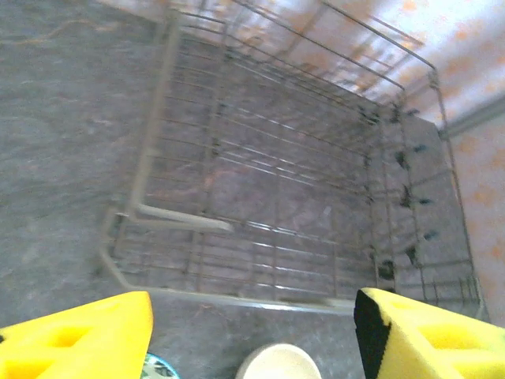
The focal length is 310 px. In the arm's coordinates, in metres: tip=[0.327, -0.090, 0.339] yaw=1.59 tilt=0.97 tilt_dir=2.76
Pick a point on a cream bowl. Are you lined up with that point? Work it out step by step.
Cream bowl: at (279, 365)
Where the gripper would land if lowered straight down: (118, 318)
Gap right in the image ≈ 0.196 m
Gap up in the image ≈ -0.055 m
Image right, in the arm's axes = (cos(yaw), sin(yaw)) = (cos(1.59), sin(1.59)) = (-0.019, 1.000)
Image up, in the arm's axes = (-sin(yaw), cos(yaw)) = (-1.000, -0.019)
Move = gap right × image right + gap up × image up = 0.196 × (-0.019, 1.000) + (-0.055) × (-1.000, -0.019) = (0.051, 0.197) m
Target = tip + move = (0.327, -0.090) + (0.051, 0.197) = (0.378, 0.107) m
Distance to move = √(0.051² + 0.197²) = 0.203 m
Lined up (within 0.02 m)? 0.203 ≥ 0.02, so no
